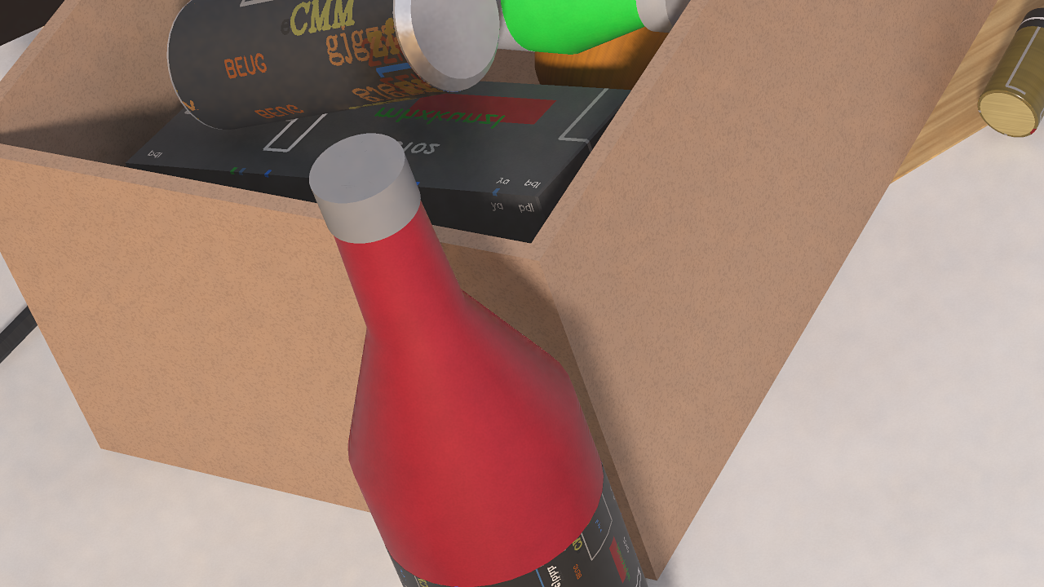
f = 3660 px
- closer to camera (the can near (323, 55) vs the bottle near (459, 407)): The bottle.
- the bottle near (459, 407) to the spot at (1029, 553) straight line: 0.3m.
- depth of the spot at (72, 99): 1.4m.
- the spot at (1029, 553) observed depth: 1.3m.
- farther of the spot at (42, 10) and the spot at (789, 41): The spot at (42, 10).
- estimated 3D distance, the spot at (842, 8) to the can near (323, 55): 0.2m.
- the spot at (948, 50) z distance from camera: 1.5m.
